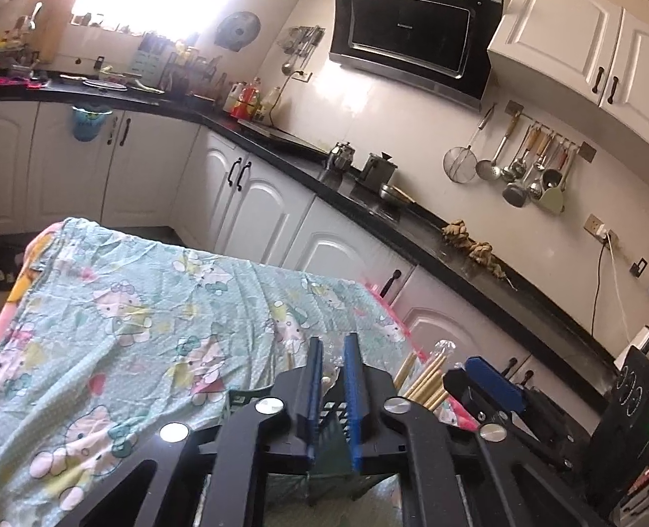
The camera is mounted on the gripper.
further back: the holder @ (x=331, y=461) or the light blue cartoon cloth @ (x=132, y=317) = light blue cartoon cloth
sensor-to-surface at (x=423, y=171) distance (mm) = 1290
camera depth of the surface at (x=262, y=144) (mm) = 1117
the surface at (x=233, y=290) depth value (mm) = 542
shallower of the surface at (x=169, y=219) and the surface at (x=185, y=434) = surface at (x=185, y=434)
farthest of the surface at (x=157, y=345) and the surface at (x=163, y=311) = surface at (x=163, y=311)
